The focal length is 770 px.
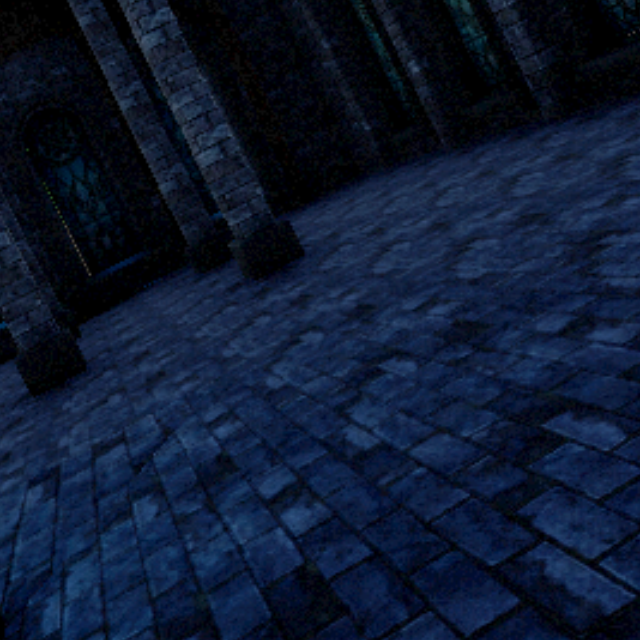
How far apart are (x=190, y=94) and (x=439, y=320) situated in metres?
5.80

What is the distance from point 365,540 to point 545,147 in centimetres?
730

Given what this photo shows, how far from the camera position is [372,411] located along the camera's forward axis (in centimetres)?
380

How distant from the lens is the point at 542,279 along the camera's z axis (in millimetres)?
4554

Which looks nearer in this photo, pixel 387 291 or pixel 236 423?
pixel 236 423

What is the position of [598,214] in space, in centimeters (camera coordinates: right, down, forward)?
(177, -72, 533)

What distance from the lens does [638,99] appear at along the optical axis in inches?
365

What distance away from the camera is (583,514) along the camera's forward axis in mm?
2387

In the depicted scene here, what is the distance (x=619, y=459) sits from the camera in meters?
2.57

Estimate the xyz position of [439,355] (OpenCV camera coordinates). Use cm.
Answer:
(58, 16, 411)

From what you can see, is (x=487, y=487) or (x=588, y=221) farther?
(x=588, y=221)

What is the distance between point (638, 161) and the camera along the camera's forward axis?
20.5 feet

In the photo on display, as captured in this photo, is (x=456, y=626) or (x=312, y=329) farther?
(x=312, y=329)

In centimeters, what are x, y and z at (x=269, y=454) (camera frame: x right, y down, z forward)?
(-27, 63, 385)

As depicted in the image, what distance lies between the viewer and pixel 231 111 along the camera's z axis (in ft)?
55.2

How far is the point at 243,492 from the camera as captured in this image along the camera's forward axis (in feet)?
11.7

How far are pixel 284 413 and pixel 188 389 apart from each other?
1703mm

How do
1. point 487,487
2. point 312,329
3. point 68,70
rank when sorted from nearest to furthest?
1. point 487,487
2. point 312,329
3. point 68,70

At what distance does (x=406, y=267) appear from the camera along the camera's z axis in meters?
6.43

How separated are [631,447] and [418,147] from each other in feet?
44.1

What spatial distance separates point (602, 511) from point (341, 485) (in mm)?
1095

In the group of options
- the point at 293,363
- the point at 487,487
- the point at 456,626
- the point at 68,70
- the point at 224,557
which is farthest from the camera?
the point at 68,70

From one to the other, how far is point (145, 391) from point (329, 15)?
11.7 metres
